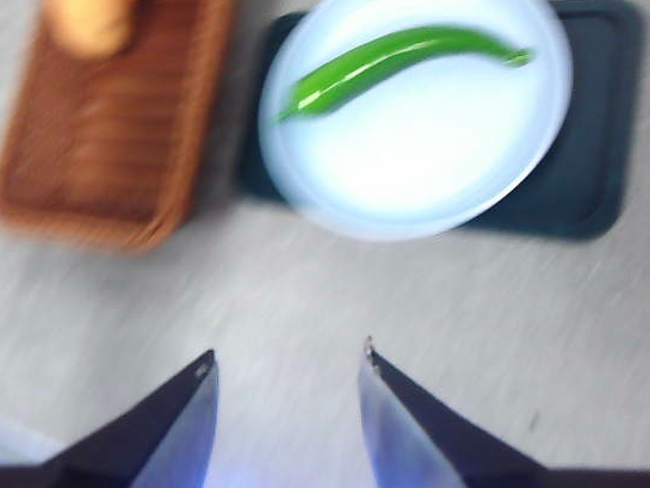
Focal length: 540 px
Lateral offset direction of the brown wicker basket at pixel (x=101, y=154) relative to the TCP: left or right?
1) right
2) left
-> 2
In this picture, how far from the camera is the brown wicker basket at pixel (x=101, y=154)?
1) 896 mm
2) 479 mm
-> 2
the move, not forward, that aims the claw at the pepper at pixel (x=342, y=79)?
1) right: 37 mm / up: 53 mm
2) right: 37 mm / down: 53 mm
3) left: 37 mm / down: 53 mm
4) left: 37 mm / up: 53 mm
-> 1
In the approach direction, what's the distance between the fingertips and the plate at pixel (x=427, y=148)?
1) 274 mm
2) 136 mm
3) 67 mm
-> 1
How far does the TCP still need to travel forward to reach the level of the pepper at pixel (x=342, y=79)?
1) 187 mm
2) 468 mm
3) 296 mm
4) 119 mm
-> 3
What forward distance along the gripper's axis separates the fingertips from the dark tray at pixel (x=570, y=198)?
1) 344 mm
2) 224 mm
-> 2
